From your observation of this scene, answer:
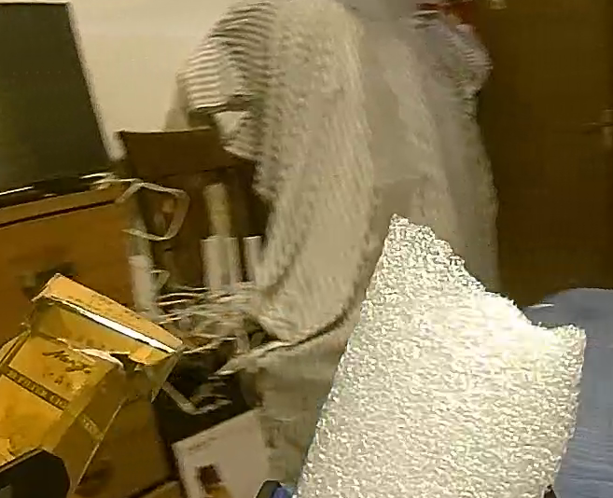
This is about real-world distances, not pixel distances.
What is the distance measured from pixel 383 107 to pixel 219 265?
2.170 feet

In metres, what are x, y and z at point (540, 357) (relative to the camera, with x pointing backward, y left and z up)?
(-0.109, -0.048, -0.022)

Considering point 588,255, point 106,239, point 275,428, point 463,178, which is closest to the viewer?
point 106,239

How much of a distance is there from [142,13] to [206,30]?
24.5 centimetres

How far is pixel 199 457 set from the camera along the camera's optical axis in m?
1.130

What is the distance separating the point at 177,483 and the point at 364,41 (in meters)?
1.301

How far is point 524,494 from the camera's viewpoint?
0.309 feet

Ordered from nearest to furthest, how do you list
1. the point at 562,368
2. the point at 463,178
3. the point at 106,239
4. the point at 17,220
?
the point at 562,368 → the point at 17,220 → the point at 106,239 → the point at 463,178

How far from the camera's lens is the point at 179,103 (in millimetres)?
1623

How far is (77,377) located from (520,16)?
9.318 ft

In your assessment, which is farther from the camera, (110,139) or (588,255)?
(588,255)

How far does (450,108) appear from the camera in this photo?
2.197 m

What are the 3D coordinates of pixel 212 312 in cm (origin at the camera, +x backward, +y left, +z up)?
(-136.1, 22.6, -14.7)

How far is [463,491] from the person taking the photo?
3.79 inches

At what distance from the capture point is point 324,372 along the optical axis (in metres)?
1.311

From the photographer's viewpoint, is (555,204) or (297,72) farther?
(555,204)

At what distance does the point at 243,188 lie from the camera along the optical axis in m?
1.670

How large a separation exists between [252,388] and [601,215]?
1.948 meters

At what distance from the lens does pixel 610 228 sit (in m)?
2.392

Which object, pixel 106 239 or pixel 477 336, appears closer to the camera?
pixel 477 336

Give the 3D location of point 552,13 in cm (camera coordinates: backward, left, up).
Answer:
(-241.1, -110.5, 117.4)

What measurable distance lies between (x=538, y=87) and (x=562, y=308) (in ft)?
5.755

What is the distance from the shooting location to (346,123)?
1538 millimetres
